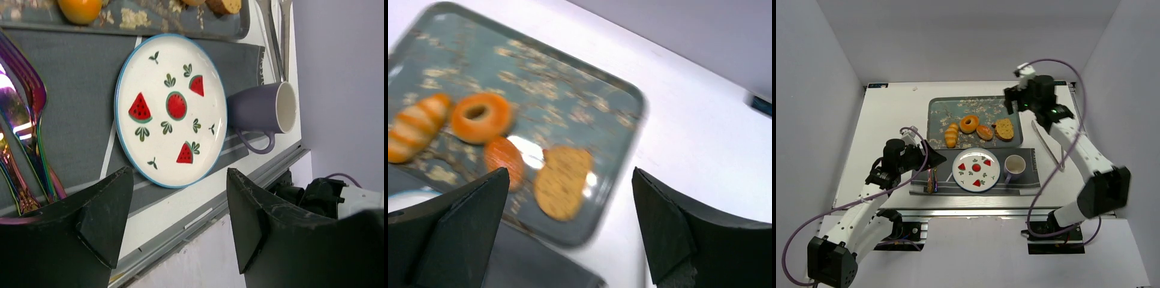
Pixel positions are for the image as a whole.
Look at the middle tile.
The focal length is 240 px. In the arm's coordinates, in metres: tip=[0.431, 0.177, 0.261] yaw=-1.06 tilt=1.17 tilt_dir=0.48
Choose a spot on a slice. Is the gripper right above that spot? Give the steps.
Slice: pixel (562, 181)
Where the gripper would land: (563, 197)
Gap right in the image ≈ -0.002 m
Gap up in the image ≈ 0.023 m
Image right, in the arm's axes = (cos(yaw), sin(yaw)) = (cos(-1.06), sin(-1.06)) = (0.489, -0.872)
Image up, in the arm's axes = (-sin(yaw), cos(yaw)) = (0.872, 0.489)
Move = gap right × image right + gap up × image up = -0.002 × (0.489, -0.872) + 0.023 × (0.872, 0.489) = (0.019, 0.013) m
New position = tip + move = (0.431, 0.177) + (0.019, 0.013) = (0.450, 0.190) m
Length of the move = √(0.019² + 0.013²) = 0.023 m
Lined up (within 0.02 m)? 0.023 ≥ 0.02, so no
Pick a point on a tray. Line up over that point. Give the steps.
Tray: pixel (622, 114)
Where the gripper would land: (563, 197)
Gap right in the image ≈ 0.103 m
Gap up in the image ≈ 0.151 m
Image right, in the arm's axes = (cos(yaw), sin(yaw)) = (cos(-1.06), sin(-1.06)) = (0.489, -0.872)
Image up, in the arm's axes = (-sin(yaw), cos(yaw)) = (0.872, 0.489)
Move = gap right × image right + gap up × image up = 0.103 × (0.489, -0.872) + 0.151 × (0.872, 0.489) = (0.182, -0.016) m
New position = tip + move = (0.431, 0.177) + (0.182, -0.016) = (0.613, 0.161) m
Length of the move = √(0.182² + (-0.016)²) = 0.183 m
Already lined up (within 0.02 m)? 0.183 ≥ 0.02, so no
